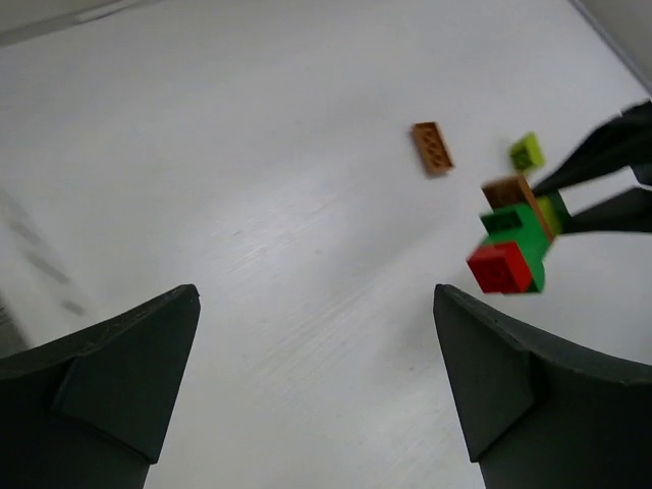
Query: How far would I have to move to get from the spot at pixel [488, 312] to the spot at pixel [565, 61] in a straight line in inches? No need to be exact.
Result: 27 inches
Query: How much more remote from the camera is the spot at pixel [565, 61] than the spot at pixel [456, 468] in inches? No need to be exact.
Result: 9 inches
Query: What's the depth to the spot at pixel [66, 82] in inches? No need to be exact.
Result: 15 inches
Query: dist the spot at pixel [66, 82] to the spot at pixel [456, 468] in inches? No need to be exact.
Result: 21 inches
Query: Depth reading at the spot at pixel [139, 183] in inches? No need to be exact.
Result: 15 inches
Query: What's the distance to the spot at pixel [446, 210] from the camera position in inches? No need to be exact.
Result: 18 inches
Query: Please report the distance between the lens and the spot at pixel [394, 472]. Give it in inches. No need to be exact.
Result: 14 inches
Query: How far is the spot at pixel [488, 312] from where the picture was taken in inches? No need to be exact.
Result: 4 inches
